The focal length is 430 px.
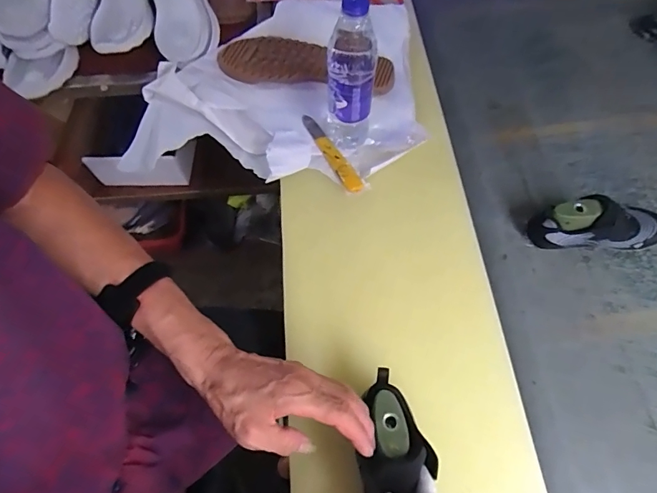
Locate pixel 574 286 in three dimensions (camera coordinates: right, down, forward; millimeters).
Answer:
(353, 58, 615)

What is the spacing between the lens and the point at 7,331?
268mm

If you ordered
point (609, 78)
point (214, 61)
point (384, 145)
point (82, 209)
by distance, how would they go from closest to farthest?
point (82, 209)
point (384, 145)
point (214, 61)
point (609, 78)

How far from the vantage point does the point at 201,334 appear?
39.8cm

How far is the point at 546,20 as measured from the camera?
825 millimetres

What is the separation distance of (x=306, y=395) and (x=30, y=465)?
0.195 m

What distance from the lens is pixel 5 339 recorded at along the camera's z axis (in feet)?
0.877

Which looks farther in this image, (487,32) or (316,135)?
(487,32)

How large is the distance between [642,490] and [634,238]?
1.072 ft

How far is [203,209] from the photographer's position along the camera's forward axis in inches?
49.92

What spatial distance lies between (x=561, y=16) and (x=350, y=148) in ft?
1.760

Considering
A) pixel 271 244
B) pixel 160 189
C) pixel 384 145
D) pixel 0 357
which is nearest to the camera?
pixel 0 357

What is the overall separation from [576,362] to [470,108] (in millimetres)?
433

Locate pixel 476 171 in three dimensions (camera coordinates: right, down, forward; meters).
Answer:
(0.244, -0.123, 0.705)

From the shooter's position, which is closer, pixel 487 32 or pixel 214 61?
pixel 214 61

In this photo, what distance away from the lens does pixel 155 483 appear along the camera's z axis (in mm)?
386

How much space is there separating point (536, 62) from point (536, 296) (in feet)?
1.600

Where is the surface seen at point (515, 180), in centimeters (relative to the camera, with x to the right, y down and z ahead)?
(30.5, -10.9, 70.0)

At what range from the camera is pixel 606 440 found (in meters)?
0.528

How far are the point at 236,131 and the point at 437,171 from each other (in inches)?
11.93

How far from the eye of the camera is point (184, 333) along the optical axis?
38.6 cm

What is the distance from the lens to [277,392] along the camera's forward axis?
362 millimetres

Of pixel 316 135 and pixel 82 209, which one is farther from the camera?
pixel 316 135
